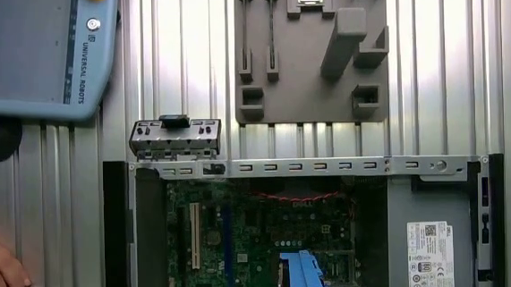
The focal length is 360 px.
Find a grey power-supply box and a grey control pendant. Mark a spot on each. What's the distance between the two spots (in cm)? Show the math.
Grey power-supply box: pixel (430, 253), depth ~ 32.8 cm
Grey control pendant: pixel (49, 39), depth ~ 45.6 cm
Offset across the image ~ 51.0 cm
Depth offset = 45.6 - 32.8 = 12.8 cm
Straight-line distance = sqrt(offset across the image**2 + depth offset**2) = sqrt(51.0**2 + 12.8**2) = 52.6 cm
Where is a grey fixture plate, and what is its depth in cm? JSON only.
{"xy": [309, 47], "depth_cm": 47.7}
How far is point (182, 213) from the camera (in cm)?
46.2
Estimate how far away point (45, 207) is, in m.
0.48
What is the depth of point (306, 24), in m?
0.48
